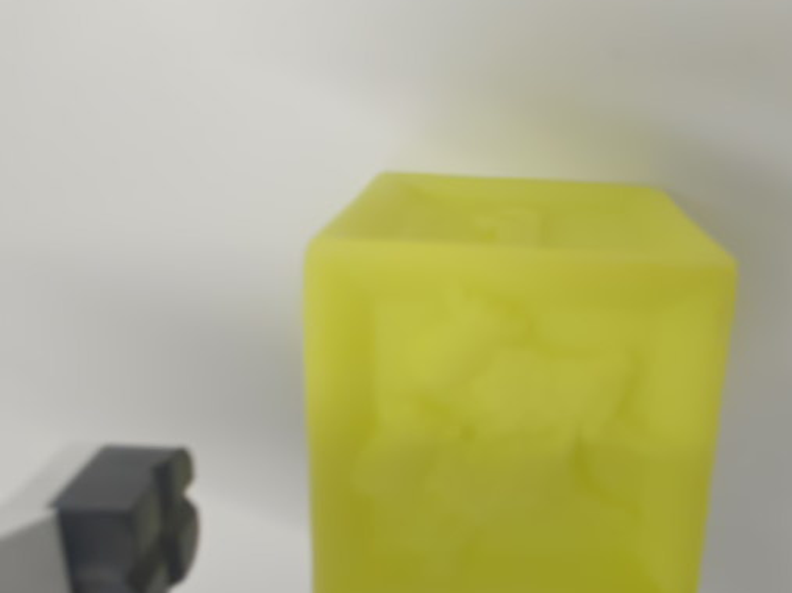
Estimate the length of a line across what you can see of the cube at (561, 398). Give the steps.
Real size: about 5.7 cm
Opposite edges: (307, 392), (719, 402)
Apparent size = sqrt((719 - 307)^2 + (402 - 392)^2) = 412 px
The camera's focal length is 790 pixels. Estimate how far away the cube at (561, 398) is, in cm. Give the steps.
Distance = focal length * real size / apparent size = 790 * 5.7 / 412 = 10.9 cm
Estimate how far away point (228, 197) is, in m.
0.151
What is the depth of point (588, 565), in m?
0.113
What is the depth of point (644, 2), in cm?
14.2
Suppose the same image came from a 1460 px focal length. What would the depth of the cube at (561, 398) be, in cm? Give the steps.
Distance = focal length * real size / apparent size = 1460 * 5.7 / 412 = 20.2 cm
